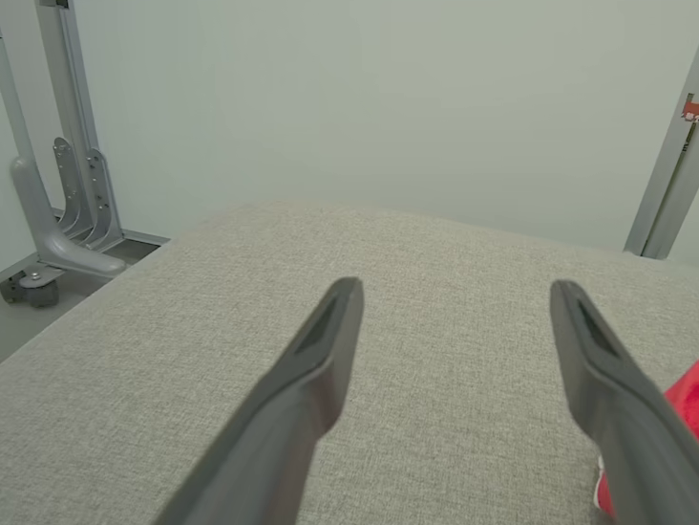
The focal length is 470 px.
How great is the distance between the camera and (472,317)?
12.84 inches

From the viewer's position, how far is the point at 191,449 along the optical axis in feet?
0.80

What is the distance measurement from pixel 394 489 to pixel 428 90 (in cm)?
62.8

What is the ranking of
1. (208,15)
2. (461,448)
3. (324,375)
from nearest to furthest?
(324,375) → (461,448) → (208,15)

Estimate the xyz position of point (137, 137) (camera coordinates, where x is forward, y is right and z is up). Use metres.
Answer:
(0.924, -0.376, 0.227)

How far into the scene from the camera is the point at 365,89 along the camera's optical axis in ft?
2.45

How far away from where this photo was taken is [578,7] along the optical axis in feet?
1.95

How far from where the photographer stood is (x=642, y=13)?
0.57m

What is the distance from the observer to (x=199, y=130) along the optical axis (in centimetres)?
87.7

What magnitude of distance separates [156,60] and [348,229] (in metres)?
0.58

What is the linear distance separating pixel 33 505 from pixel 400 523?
0.532 feet

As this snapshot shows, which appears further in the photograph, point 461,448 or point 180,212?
point 180,212

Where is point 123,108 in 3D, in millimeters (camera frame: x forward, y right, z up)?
(905, -392, 272)

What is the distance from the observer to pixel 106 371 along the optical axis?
297 mm

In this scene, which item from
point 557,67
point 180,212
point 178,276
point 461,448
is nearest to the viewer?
point 461,448

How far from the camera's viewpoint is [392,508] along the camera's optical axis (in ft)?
0.70

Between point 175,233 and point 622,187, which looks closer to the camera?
point 622,187

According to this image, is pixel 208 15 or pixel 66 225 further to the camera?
pixel 66 225

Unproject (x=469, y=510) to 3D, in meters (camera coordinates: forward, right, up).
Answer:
(0.208, 0.055, -0.115)

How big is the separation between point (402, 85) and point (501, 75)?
0.15 m

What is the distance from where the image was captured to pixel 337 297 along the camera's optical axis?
3.99 inches

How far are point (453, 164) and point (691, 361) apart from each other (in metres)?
0.53

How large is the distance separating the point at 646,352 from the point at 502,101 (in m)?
0.50
